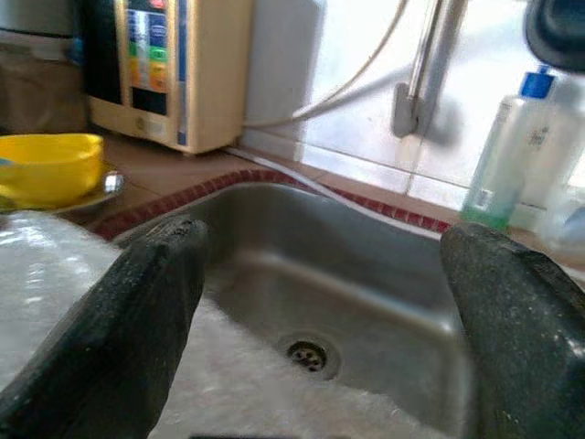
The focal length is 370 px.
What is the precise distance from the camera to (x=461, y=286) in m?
0.091

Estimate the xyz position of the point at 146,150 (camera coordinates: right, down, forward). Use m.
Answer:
(-0.228, -0.101, 0.583)

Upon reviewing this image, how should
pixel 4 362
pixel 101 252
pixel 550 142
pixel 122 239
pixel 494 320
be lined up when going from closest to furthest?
pixel 494 320
pixel 4 362
pixel 101 252
pixel 122 239
pixel 550 142

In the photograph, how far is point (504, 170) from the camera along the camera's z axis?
17.68 inches

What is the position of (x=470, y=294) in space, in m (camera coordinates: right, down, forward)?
(0.043, 0.019, 0.086)

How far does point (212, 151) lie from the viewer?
0.625 m

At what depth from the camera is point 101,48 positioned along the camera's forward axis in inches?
21.35

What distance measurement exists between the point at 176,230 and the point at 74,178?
0.333m

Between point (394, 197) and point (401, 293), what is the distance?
145mm

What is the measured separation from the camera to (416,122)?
519mm

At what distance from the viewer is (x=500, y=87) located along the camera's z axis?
0.479 m

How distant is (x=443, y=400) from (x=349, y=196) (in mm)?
287

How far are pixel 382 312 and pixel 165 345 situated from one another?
50.8 centimetres

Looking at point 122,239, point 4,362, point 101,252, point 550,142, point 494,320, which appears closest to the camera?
point 494,320

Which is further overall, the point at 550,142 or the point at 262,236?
the point at 262,236

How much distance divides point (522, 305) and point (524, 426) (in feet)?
0.071

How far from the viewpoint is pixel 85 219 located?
14.20 inches

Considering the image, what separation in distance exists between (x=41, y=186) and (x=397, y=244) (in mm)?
421

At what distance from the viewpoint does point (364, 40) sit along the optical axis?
21.08 inches

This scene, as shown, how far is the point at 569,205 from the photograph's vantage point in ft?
1.382

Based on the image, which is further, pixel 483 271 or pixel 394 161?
pixel 394 161

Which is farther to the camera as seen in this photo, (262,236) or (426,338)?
(262,236)

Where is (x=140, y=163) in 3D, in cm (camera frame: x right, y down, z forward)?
(-21.8, -7.4, 53.3)
